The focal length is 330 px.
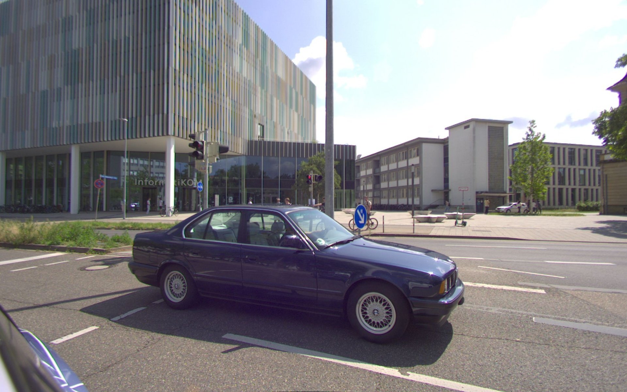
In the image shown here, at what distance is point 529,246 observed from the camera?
1193 cm

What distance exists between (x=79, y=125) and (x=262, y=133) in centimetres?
2398

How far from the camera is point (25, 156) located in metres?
46.1

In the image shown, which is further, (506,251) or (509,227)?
(509,227)

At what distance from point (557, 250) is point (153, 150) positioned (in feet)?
136

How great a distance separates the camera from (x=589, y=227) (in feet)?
62.1

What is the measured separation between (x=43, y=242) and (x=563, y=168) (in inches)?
3093

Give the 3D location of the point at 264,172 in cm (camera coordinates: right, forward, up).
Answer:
(-644, 4732, 310)

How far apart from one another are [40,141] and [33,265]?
4231 centimetres

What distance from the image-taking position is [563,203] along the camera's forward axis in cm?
6313

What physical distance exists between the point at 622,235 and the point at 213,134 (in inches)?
1448

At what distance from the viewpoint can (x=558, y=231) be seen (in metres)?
16.9

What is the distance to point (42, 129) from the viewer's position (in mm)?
39966

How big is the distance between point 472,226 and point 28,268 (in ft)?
68.2

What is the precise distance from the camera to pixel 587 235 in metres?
15.5

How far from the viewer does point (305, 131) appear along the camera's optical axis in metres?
69.3

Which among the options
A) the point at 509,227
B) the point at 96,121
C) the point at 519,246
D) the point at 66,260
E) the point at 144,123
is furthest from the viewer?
the point at 96,121

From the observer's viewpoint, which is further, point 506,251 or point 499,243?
point 499,243

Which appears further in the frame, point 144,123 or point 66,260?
point 144,123

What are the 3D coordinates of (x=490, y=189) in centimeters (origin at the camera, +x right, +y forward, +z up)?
(2603, 4661, 80)

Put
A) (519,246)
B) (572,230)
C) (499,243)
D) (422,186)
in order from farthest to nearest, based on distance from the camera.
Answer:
1. (422,186)
2. (572,230)
3. (499,243)
4. (519,246)

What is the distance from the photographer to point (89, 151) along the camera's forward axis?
4187 centimetres

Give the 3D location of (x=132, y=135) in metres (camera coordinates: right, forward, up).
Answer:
(-18.79, 34.73, 6.17)
